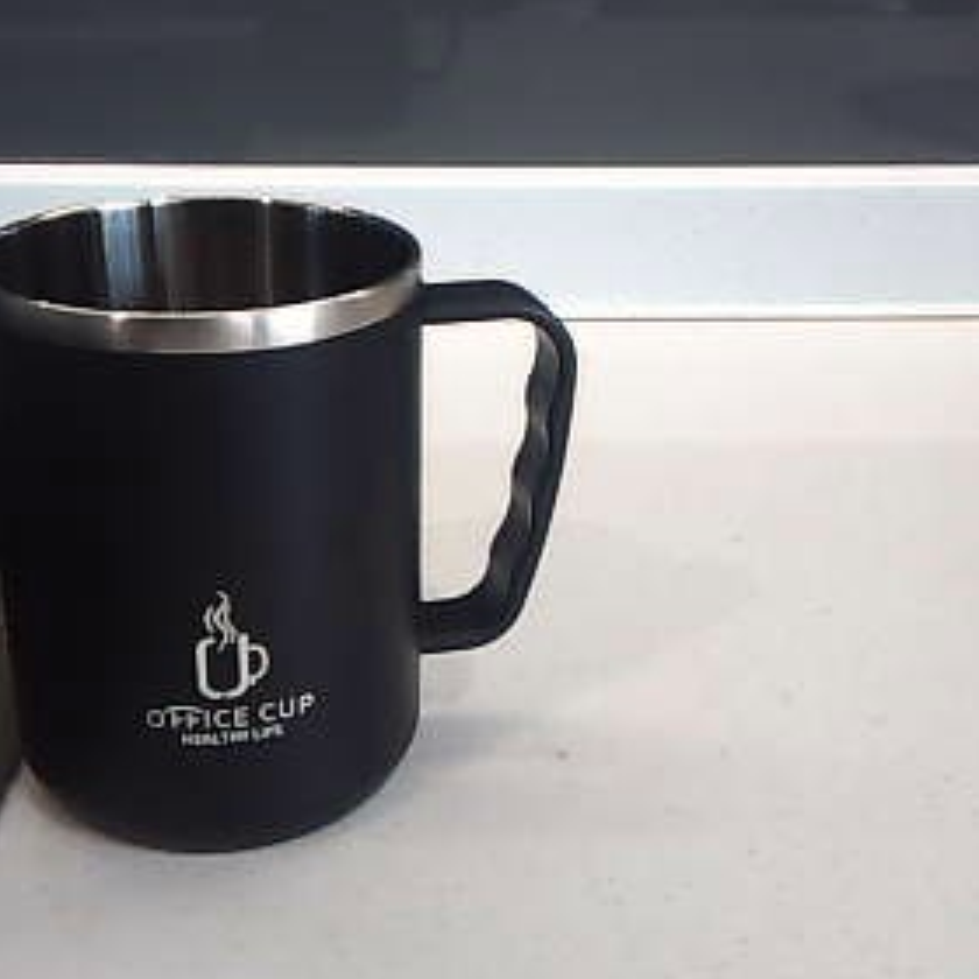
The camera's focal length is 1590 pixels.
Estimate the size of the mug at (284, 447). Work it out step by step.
Actual span ≈ 12.1 cm
Endpoints: (256, 201), (327, 823)
Span in the image = √((327 − 256)² + (823 − 201)²) = 626 px
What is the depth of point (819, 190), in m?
0.595
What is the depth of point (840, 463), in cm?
48.9
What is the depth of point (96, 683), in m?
0.268
